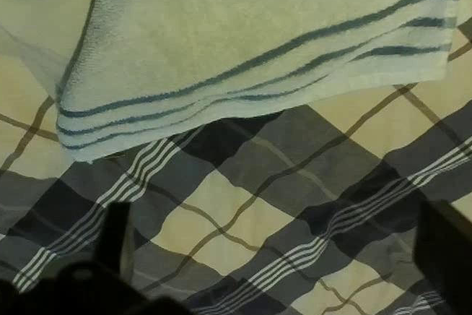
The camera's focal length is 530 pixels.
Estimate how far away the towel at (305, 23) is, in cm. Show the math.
True size ≈ 27.0 cm
Opposite edges: (86, 23), (455, 23)
Size in the image = 455 − 86 = 369 px
Distance from the camera = focal length × true size ÷ size in the image = 530 × 27.0 ÷ 369 = 38.8 cm
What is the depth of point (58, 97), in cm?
51.5
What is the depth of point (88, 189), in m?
0.687
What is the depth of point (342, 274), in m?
0.874
